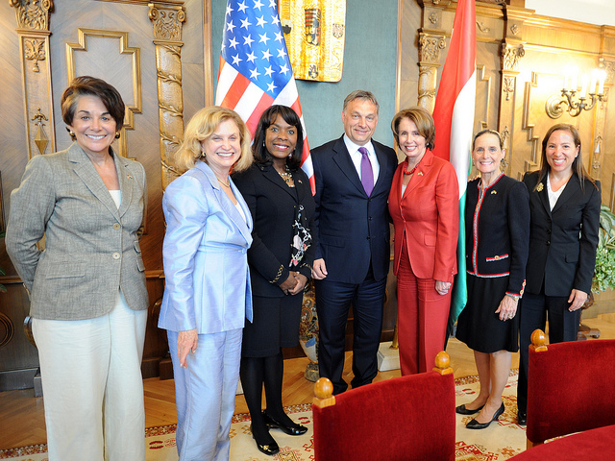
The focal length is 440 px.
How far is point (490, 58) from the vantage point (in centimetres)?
406

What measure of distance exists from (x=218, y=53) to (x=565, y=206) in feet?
8.21

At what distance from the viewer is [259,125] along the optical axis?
223cm

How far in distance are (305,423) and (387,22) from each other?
3.10 meters

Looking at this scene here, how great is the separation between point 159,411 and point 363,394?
213 centimetres

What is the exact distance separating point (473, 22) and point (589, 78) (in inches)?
85.4

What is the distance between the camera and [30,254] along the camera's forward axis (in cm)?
171

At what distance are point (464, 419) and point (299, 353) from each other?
1.47 meters

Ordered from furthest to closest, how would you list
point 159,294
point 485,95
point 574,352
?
point 485,95 → point 159,294 → point 574,352

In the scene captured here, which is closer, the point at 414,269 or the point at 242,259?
the point at 242,259

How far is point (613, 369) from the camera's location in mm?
1435

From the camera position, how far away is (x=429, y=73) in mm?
3748

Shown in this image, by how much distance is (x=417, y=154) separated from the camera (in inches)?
96.4

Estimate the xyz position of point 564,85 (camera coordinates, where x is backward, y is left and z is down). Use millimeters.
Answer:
(-4293, -2488, -1400)

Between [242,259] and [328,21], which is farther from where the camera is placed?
[328,21]

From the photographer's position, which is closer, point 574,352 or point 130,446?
point 574,352

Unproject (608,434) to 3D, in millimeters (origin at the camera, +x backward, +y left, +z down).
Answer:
(-1146, -778, 527)

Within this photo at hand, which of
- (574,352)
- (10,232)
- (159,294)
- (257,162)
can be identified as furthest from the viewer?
(159,294)

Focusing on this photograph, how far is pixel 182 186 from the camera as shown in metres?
1.76

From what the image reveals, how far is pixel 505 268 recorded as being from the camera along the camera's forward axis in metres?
2.47

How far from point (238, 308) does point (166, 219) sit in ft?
1.61

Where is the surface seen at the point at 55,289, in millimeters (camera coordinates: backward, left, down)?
(-1666, 947, 222)

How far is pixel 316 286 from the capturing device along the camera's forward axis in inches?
104
